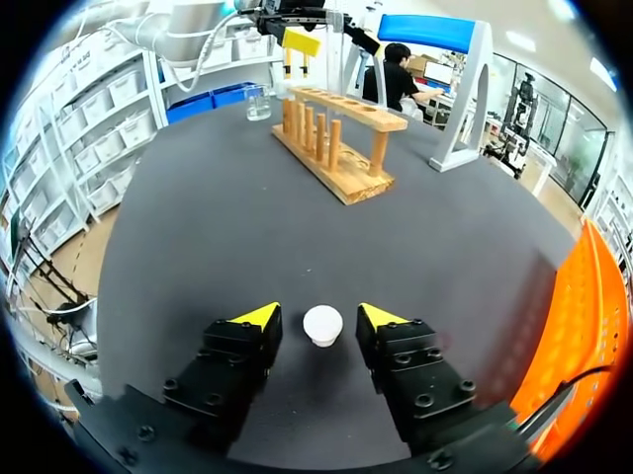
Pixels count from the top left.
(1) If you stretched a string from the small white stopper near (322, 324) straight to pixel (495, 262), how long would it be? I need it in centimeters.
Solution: 18.7 cm
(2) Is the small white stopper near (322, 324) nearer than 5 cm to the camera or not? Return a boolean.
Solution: false
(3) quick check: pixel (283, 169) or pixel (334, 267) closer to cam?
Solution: pixel (334, 267)
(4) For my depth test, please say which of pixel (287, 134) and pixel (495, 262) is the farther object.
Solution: pixel (287, 134)
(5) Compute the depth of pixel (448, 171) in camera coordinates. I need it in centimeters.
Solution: 27.3 cm
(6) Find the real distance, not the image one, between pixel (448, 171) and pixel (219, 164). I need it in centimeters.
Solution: 35.4 cm
